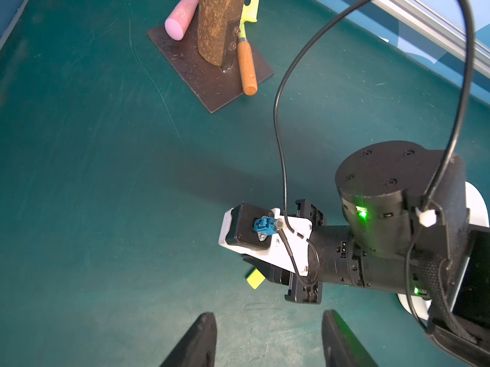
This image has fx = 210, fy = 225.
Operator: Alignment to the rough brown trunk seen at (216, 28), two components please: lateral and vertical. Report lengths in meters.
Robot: left: 0.071 meters and up: 0.138 meters
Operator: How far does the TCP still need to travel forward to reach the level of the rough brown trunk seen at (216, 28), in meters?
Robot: 0.265 meters
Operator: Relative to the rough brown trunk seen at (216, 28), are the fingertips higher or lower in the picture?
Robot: lower
